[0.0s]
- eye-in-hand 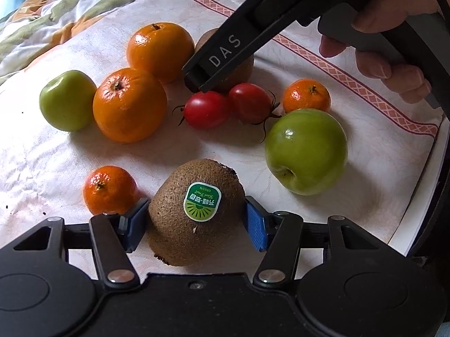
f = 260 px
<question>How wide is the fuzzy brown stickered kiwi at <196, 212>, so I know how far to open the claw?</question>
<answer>1.7in</answer>
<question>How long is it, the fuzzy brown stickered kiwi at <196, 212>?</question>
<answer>2.5in</answer>
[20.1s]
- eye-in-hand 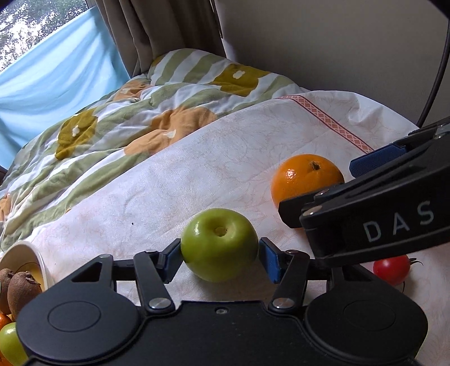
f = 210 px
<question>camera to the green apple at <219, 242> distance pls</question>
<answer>4.9in</answer>
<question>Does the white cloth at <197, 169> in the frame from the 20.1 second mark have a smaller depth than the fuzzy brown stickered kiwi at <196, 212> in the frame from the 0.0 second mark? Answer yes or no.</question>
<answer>no</answer>
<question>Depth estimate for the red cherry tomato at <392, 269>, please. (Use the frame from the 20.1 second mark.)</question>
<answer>4.2in</answer>
